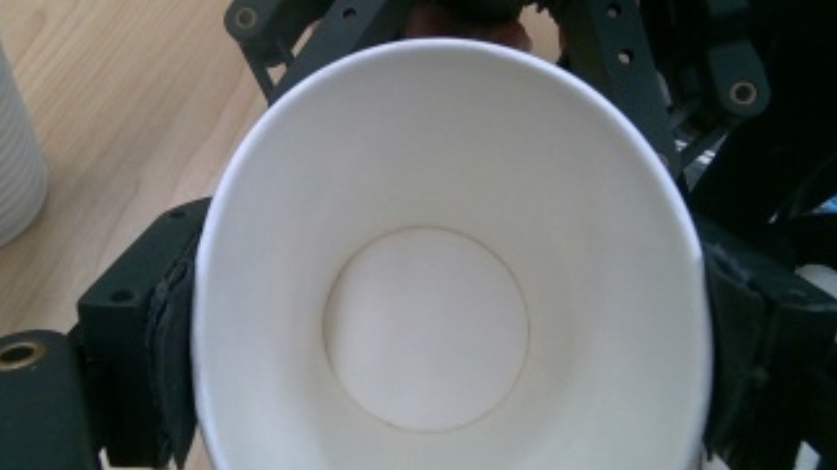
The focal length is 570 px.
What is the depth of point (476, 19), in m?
0.155
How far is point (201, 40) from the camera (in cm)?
31.4
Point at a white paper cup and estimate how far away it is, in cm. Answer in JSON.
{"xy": [453, 346], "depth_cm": 10.6}
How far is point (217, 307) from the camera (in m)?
0.077
